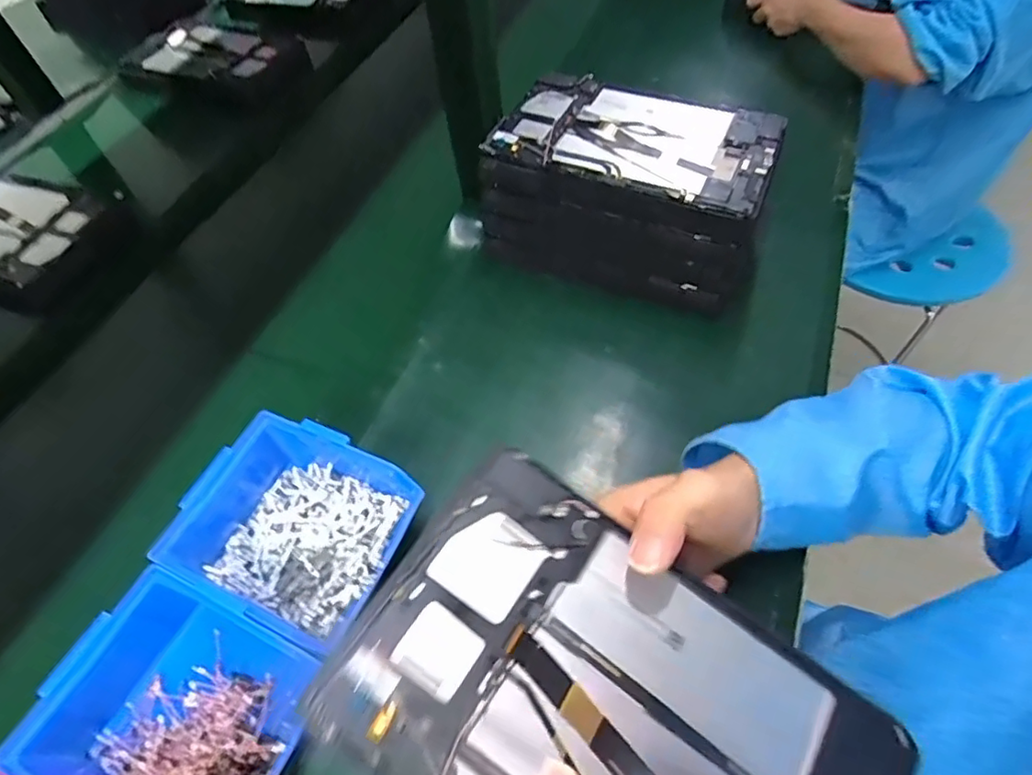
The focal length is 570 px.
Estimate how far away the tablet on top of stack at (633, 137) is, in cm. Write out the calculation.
Edge pixels: (502, 118), (768, 181)
Physical span ≈ 24.7 cm
Span in pixels = sqrt((768 - 502)^2 + (181 - 118)^2) = 273 px
Distance = focal length * physical span / span in pixels = 570 * 24.7 / 273 = 51.6 cm
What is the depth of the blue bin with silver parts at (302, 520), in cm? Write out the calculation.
Edge pixels: (206, 468), (383, 575)
Physical span ≈ 14.7 cm
Span in pixels = sqrt((383 - 206)^2 + (575 - 468)^2) = 207 px
Distance = focal length * physical span / span in pixels = 570 * 14.7 / 207 = 40.5 cm
